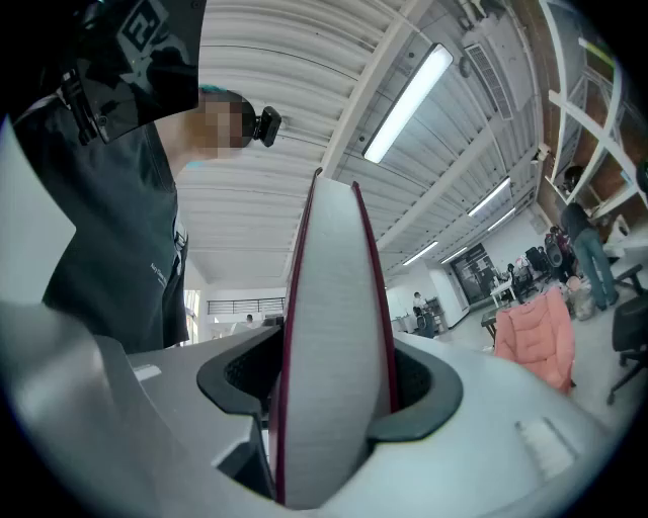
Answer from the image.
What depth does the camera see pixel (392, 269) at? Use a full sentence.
Looking through the camera, pixel (392, 269) is about 220.8 in away.
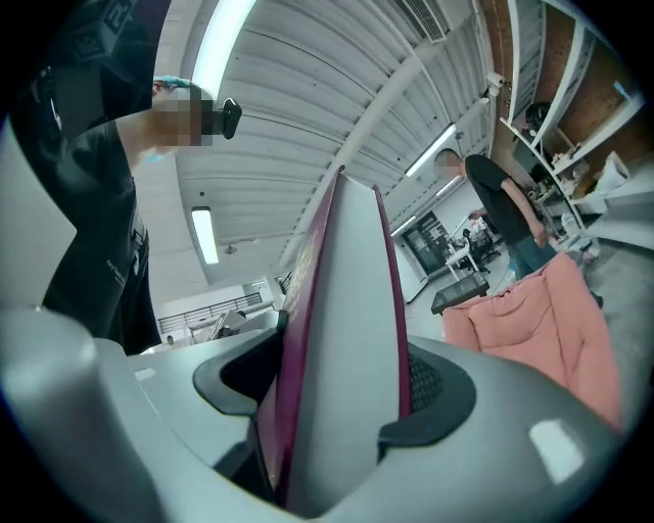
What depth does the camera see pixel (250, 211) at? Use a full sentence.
Looking through the camera, pixel (250, 211) is about 85.2 in away.
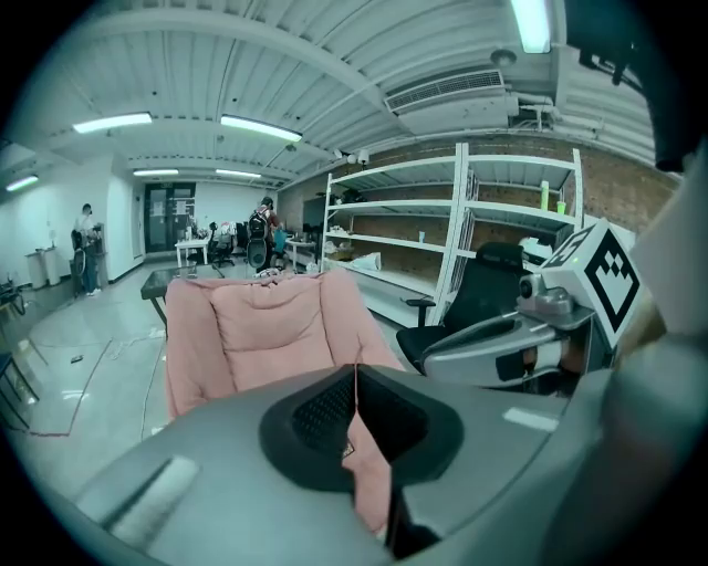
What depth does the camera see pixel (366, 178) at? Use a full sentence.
Looking through the camera, pixel (366, 178) is about 81.6 in away.
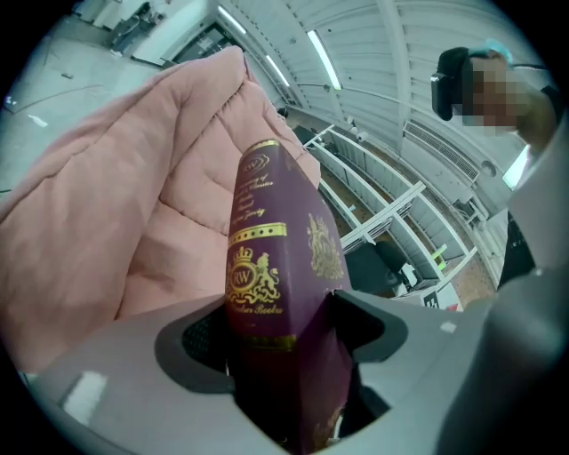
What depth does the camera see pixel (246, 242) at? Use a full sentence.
Looking through the camera, pixel (246, 242) is about 3.5 in away.
